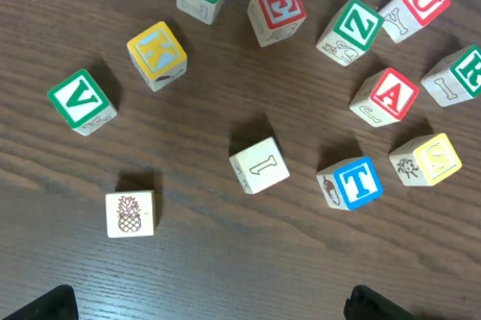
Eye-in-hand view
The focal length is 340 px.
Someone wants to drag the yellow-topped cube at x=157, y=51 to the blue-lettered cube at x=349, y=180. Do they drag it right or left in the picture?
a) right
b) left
a
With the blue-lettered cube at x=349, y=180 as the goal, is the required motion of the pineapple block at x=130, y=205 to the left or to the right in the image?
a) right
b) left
a
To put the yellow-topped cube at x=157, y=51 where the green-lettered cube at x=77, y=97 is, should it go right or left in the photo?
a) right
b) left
b
